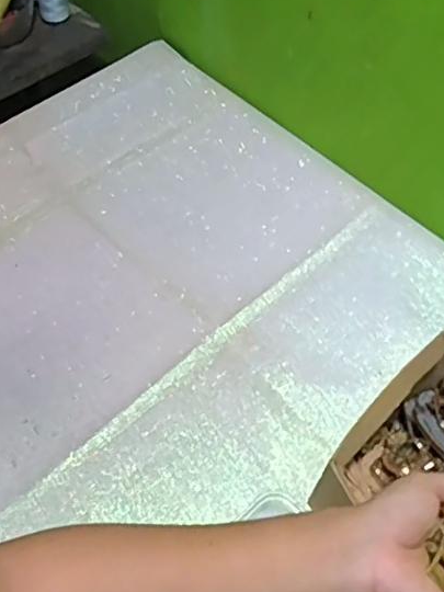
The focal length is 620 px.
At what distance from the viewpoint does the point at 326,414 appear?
1.998 feet

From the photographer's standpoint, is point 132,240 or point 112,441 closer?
point 112,441

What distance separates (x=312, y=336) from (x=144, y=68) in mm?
485

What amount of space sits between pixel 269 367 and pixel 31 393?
241 mm

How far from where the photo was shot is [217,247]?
2.385 feet

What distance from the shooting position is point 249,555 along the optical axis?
1.197 ft

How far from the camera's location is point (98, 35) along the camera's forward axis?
96.0 centimetres

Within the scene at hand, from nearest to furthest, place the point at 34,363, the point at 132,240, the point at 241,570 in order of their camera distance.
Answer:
the point at 241,570
the point at 34,363
the point at 132,240

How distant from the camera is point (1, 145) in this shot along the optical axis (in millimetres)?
788

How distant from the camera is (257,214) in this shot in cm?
75.2

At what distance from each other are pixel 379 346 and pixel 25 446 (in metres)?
0.37

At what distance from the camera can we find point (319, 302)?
26.86 inches

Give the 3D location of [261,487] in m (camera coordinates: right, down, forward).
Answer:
(0.035, 0.172, 0.569)

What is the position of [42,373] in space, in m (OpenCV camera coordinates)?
(-0.184, 0.079, 0.624)

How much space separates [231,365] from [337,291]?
5.92 inches

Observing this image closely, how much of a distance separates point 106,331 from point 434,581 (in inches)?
15.41

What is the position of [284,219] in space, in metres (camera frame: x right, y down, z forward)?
(0.075, -0.093, 0.749)

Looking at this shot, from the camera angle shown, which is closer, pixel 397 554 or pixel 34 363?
pixel 397 554

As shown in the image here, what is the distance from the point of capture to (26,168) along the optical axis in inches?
30.54

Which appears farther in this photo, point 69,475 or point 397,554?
point 69,475

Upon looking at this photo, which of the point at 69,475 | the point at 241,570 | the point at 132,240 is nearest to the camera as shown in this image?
the point at 241,570

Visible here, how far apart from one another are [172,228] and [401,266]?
26.9 cm

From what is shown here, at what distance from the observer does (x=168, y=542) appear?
36.3cm
